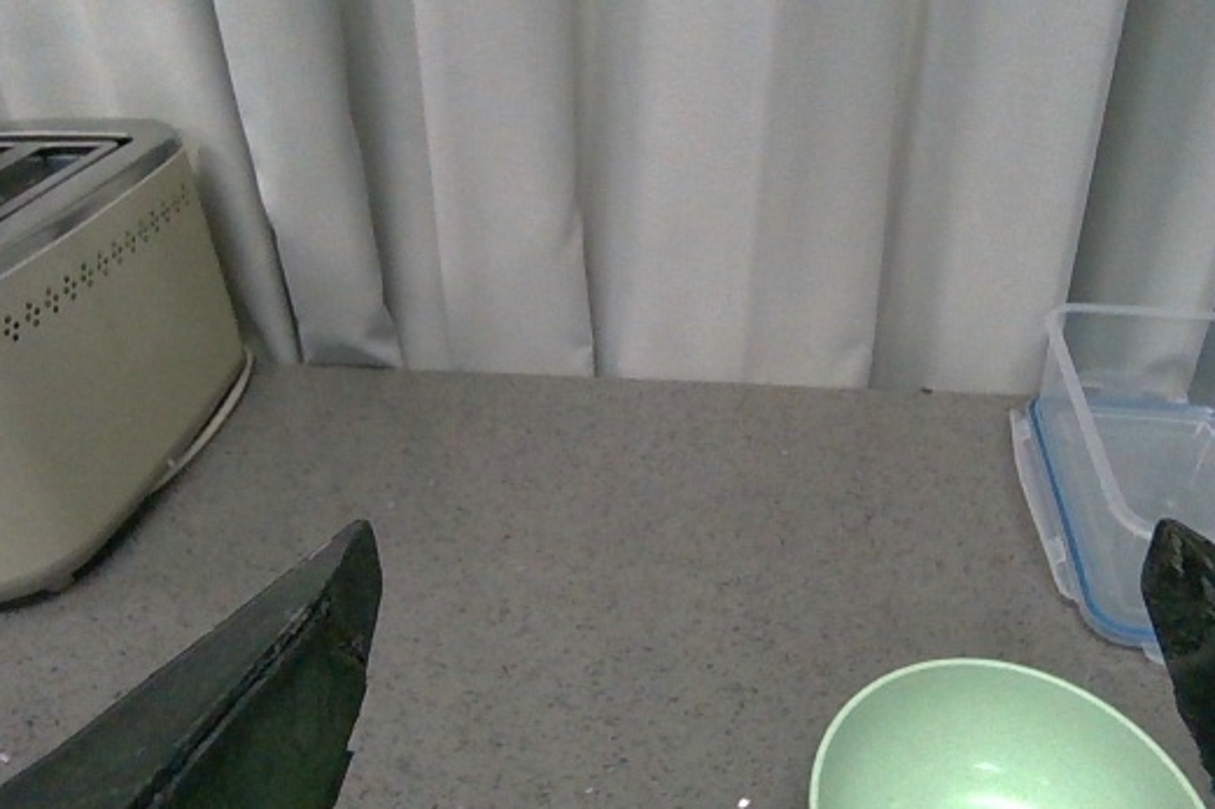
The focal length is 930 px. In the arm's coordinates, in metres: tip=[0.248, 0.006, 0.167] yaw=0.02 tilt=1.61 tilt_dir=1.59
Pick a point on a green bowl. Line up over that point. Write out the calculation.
Green bowl: pixel (1020, 777)
Spot straight below the gripper: below the image
Offset right in the image ≈ 0.124 m
Offset up in the image ≈ 0.165 m
Image right, in the arm's axes = (cos(yaw), sin(yaw)) = (cos(0.02), sin(0.02)) = (1.000, 0.020)
Image up, in the arm's axes = (-sin(yaw), cos(yaw)) = (-0.020, 1.000)
Move = offset right · image right + offset up · image up = 0.124 · (1.000, 0.020) + 0.165 · (-0.020, 1.000) = (0.121, 0.167) m
Target = tip + move = (0.248, 0.006) + (0.121, 0.167) = (0.369, 0.173) m
Length of the move = √(0.121² + 0.167²) = 0.206 m
Lined up before the move (within 0.02 m)? 0.206 ≥ 0.02, so no
